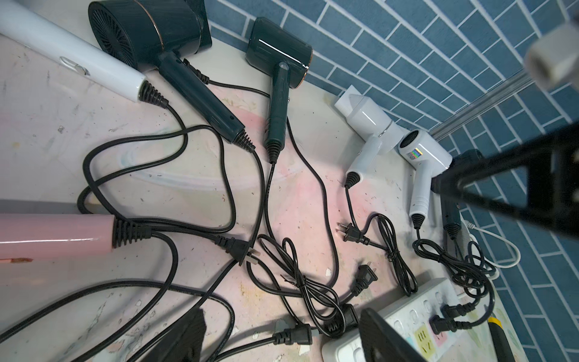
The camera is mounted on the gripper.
> how much do we shift the wrist sideways to center the fingers on the white power strip at x=409, y=313
Options: 18 cm right | 18 cm left
18 cm right
> Please report the distance between the fingertips and the black plug at x=298, y=335.
Options: 15 cm | 80 cm | 46 cm | 26 cm
15 cm
> Estimate the vertical offset, in the end effector's frame, from the end-effector axis to the white power strip at x=409, y=313.
Options: 19 cm down | 19 cm up
19 cm down
